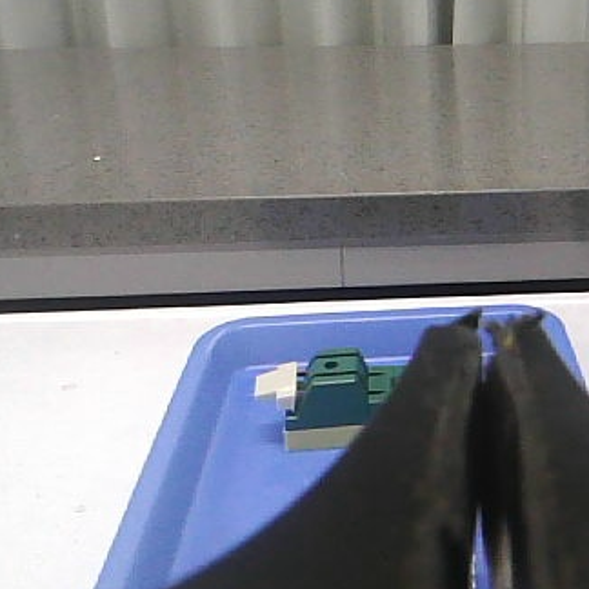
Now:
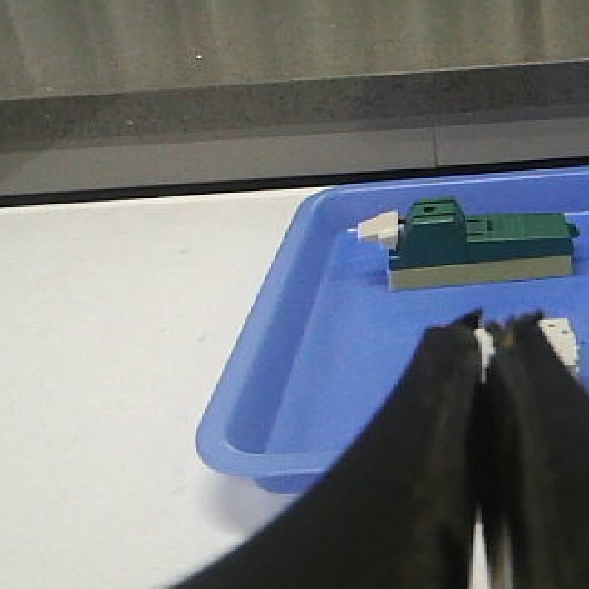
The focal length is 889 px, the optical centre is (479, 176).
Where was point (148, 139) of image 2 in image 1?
[36, 252]
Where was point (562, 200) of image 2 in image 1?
hidden
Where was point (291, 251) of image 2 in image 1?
[183, 407]
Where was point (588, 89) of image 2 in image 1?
[498, 219]
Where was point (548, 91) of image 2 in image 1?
[458, 219]
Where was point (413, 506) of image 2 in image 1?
on the gripper
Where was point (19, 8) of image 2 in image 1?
out of view
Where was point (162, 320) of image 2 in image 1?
[39, 482]
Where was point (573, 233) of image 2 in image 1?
hidden
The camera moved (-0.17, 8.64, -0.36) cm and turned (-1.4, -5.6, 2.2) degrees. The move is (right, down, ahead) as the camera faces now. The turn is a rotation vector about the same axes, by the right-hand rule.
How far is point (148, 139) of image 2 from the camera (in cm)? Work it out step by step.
Match in image 1: (36, 252)
Lens distortion: small
Corrected for the turn = (36, 252) rotated by (1.4, 5.6, -2.2) degrees = (143, 242)
Parallax in y = 242 - 139 = 103 px
Pixels from centre = 242 - 176 = 66 px
Depth = (focal length · move down - pixels from centre · move ahead) / parallax = (889 · 8.64 - 66 · (-0.36)) / 103 = (7680.96 - (-23.76)) / 103 = 7704.72 / 103 = 74.8 cm
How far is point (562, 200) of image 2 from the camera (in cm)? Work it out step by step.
Match in image 1: hidden, so can't triangulate
Depth by eye ≈ 66.7 cm
